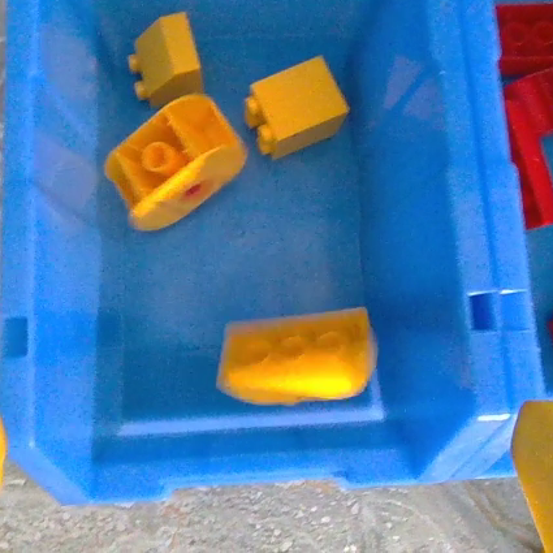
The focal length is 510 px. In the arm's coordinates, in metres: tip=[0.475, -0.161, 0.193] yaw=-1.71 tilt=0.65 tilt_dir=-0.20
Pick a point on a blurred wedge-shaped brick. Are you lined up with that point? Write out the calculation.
Blurred wedge-shaped brick: at (294, 358)
Going straight down, the gripper lands at: (242, 385)
Offset right in the image ≈ 0.021 m
Offset up in the image ≈ 0.011 m
Image right, in the arm's axes = (cos(yaw), sin(yaw)) = (cos(-1.71), sin(-1.71)) = (-0.139, -0.990)
Image up, in the arm's axes = (-sin(yaw), cos(yaw)) = (0.990, -0.139)
Move = offset right · image right + offset up · image up = 0.021 · (-0.139, -0.990) + 0.011 · (0.990, -0.139) = (0.008, -0.022) m
Goal = tip + move = (0.475, -0.161) + (0.008, -0.022) = (0.483, -0.183) m
Length of the move = √(0.008² + (-0.022)²) = 0.023 m
Lined up (within 0.02 m)? 0.023 ≥ 0.02, so no
